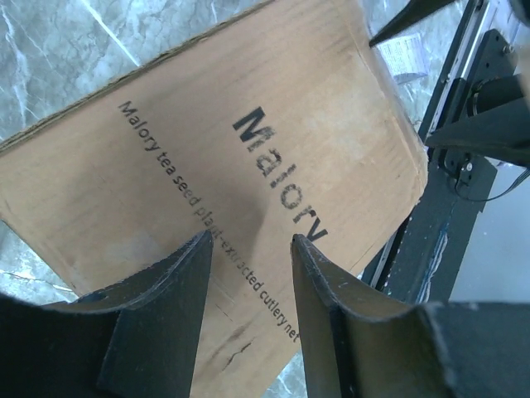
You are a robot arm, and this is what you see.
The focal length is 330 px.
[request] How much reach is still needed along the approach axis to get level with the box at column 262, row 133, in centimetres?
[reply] 6.4 cm
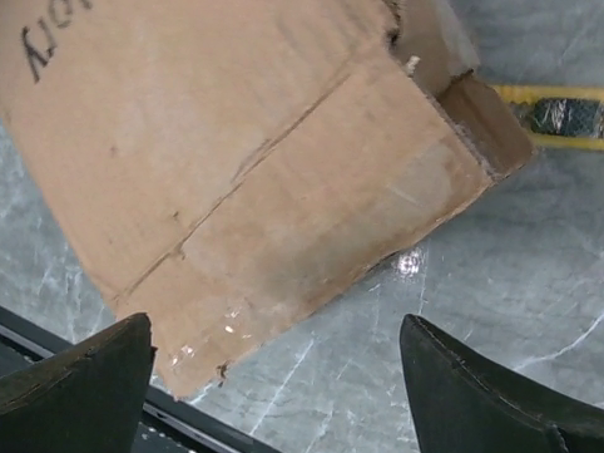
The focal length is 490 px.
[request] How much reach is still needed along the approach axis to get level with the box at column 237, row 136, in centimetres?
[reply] 5.4 cm
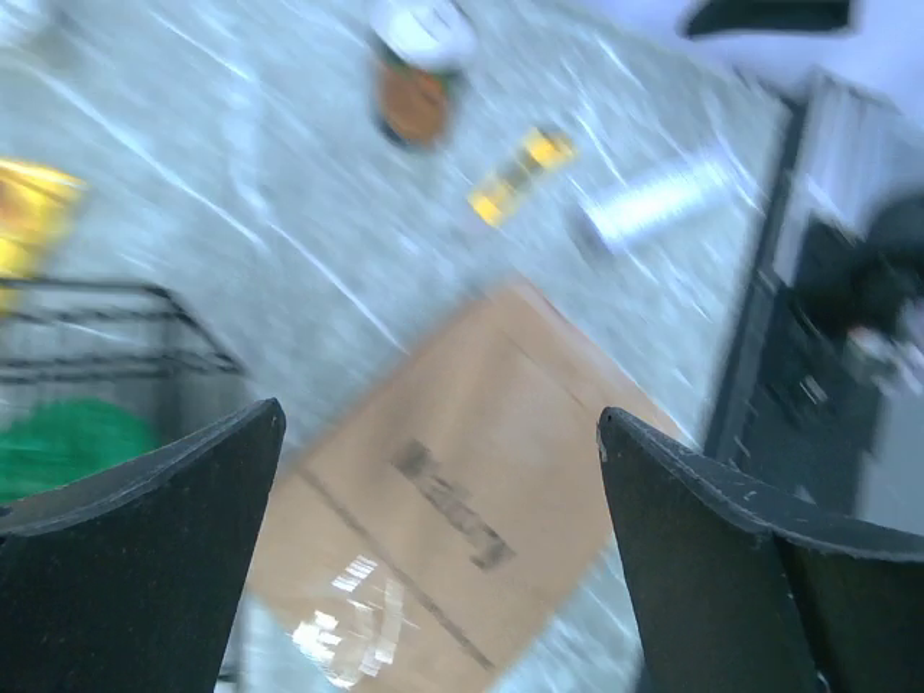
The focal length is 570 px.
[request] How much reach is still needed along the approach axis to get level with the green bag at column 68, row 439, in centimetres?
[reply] 6.2 cm
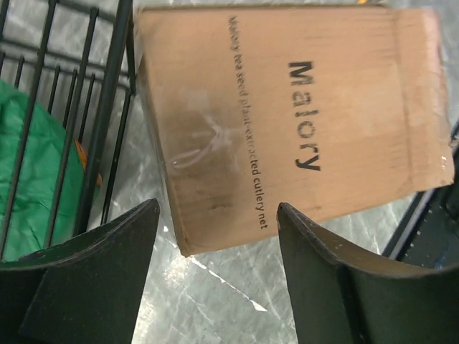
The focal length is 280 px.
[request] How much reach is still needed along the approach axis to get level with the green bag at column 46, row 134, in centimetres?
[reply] 2.2 cm
